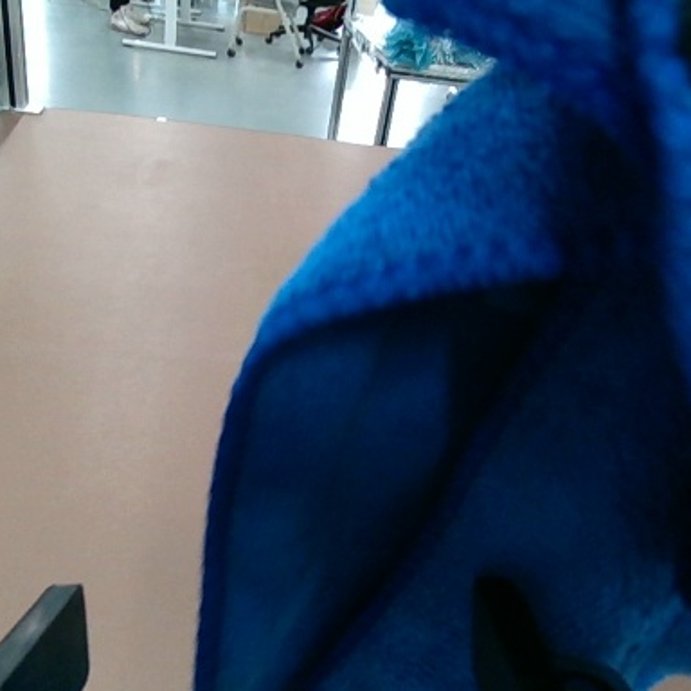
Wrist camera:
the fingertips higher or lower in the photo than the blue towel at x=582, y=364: lower
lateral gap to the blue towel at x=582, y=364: 0.055 m right
